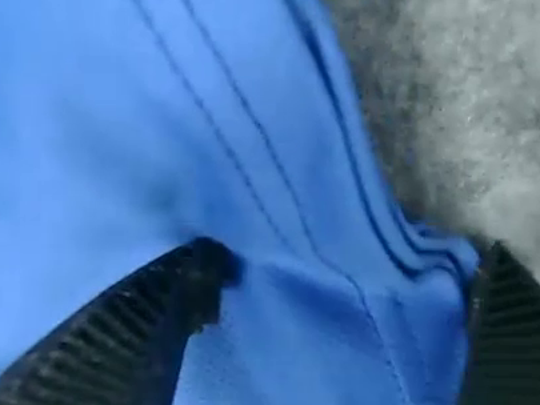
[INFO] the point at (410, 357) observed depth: 0.121 metres
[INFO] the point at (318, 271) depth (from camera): 0.115 metres
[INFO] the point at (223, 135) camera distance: 0.102 metres
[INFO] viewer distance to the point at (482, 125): 0.105 metres
